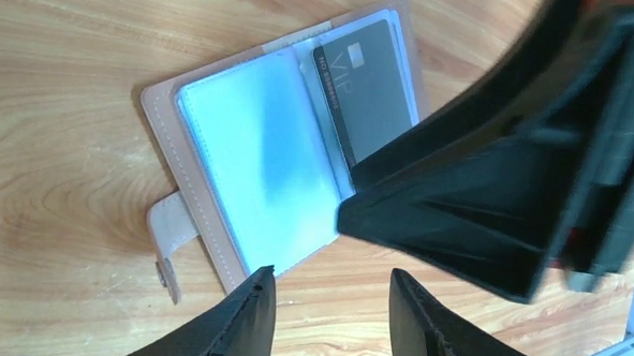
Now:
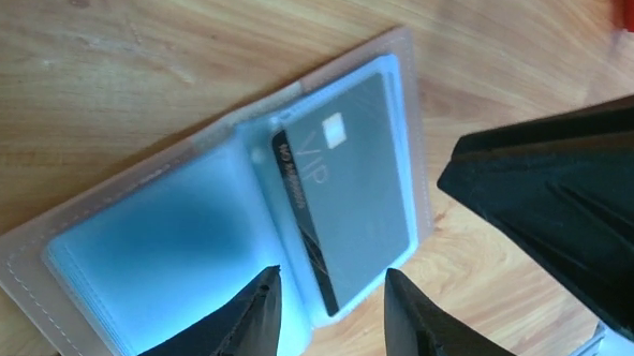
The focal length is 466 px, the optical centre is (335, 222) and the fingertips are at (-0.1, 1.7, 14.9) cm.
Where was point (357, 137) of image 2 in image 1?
[372, 66]
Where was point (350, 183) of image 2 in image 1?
[367, 101]
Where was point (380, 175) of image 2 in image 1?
[391, 98]
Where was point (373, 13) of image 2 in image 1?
out of view
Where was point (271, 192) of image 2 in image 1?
[314, 94]
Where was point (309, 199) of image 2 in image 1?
[340, 103]
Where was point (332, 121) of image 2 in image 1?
[353, 48]
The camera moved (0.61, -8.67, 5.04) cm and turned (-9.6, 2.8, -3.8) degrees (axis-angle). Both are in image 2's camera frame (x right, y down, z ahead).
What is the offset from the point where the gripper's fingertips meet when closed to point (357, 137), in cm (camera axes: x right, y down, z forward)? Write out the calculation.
Same point in image 1: (372, 66)
Lens distortion: small
Corrected for the turn = (372, 66) rotated by (9.6, -2.8, 3.8) degrees = (365, -24)
Disparity in y = -24 - 137 = -161 px
Pixels from centre = -24 - 222 = -246 px
Depth = (focal length · move down - pixels from centre · move ahead) / disparity = (466 · (-8.67) - (-246) · 5.04) / (-161) = (-4040.22 - (-1239.84)) / (-161) = -2800.38 / (-161) = 17.4 cm
Right of the camera = (x - centre x) · depth / focal length = (357 - 335) · 17.4 / 466 = 0.8 cm
Down from the camera = (y - centre y) · depth / focal length = (137 - 222) · 17.4 / 466 = -3.2 cm
From the fingertips = (right, down, depth) - fingertips = (0.8, -3.2, 17.4) - (-0.1, 1.7, 14.9) = (0.9, -4.9, 2.5) cm
Between the fingers? no
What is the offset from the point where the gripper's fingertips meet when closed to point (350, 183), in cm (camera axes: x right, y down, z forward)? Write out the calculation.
Same point in image 1: (367, 101)
Lens distortion: small
Corrected for the turn = (367, 101) rotated by (9.6, -2.8, 3.8) degrees = (356, 15)
Disparity in y = 15 - 183 = -168 px
Pixels from centre = 15 - 222 = -207 px
Depth = (focal length · move down - pixels from centre · move ahead) / disparity = (466 · (-8.67) - (-207) · 5.04) / (-168) = (-4040.22 - (-1043.28)) / (-168) = -2996.94 / (-168) = 17.8 cm
Right of the camera = (x - centre x) · depth / focal length = (350 - 335) · 17.8 / 466 = 0.6 cm
Down from the camera = (y - centre y) · depth / focal length = (183 - 222) · 17.8 / 466 = -1.5 cm
From the fingertips = (right, down, depth) - fingertips = (0.6, -1.5, 17.8) - (-0.1, 1.7, 14.9) = (0.7, -3.2, 2.9) cm
Between the fingers? no
